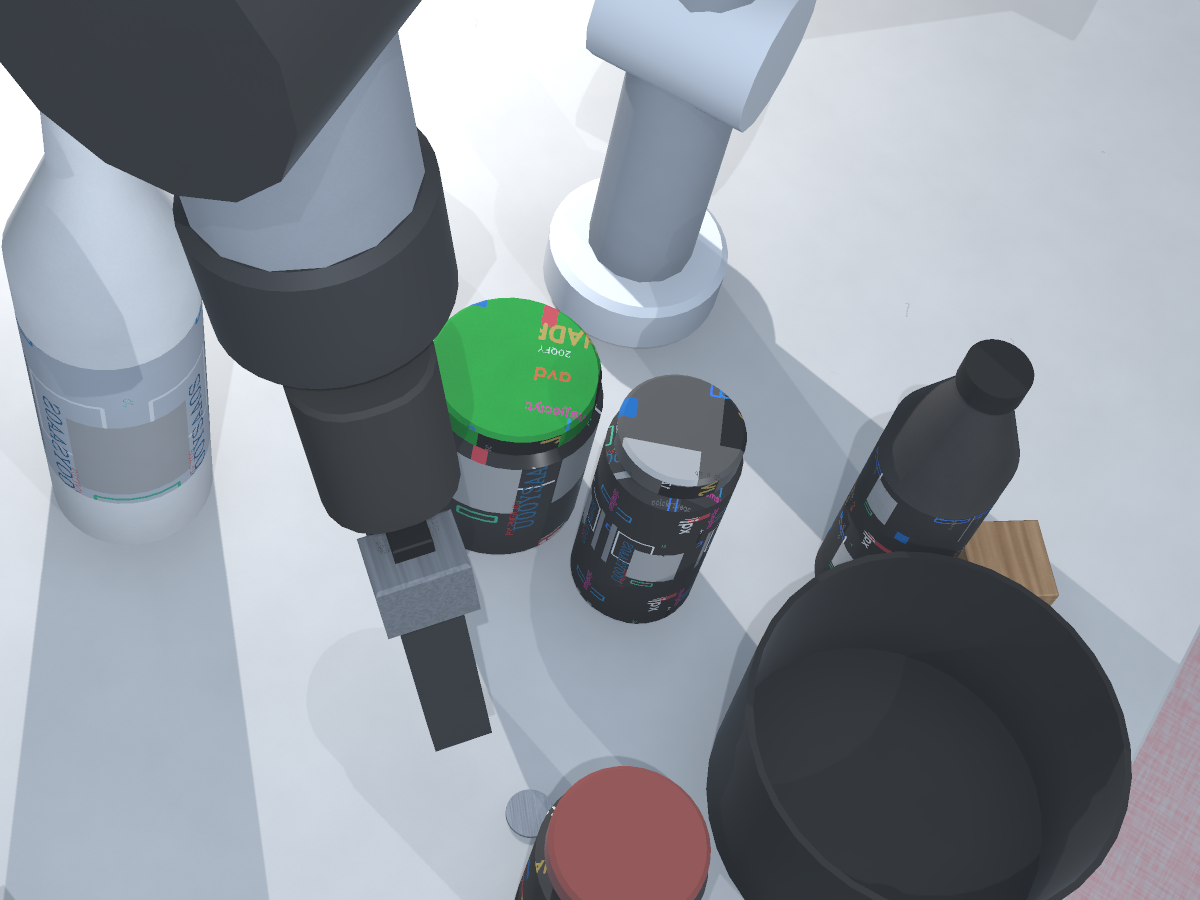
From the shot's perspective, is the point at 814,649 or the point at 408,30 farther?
the point at 408,30

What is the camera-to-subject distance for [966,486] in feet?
2.508

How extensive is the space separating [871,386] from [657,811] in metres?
0.338

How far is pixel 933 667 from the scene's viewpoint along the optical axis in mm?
868

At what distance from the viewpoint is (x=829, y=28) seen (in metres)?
1.099

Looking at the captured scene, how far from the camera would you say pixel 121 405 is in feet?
2.420

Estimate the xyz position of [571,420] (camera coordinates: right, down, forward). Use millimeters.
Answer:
(-13, -13, 787)

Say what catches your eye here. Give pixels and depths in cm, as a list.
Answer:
- jar [657, 497]: 75.8 cm
- coin [527, 812]: 79.9 cm

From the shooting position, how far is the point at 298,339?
0.403 meters

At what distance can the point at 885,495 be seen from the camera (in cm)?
79.4

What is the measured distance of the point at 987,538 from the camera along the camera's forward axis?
867mm

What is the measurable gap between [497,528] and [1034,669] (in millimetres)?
261

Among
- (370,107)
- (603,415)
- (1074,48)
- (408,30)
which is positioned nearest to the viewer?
(370,107)

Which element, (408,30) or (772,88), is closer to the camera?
(772,88)

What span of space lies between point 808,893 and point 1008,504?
28.1cm

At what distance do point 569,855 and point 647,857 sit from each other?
31 millimetres

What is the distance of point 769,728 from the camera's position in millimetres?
837

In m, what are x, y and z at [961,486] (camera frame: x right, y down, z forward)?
(0.157, 0.016, 0.764)
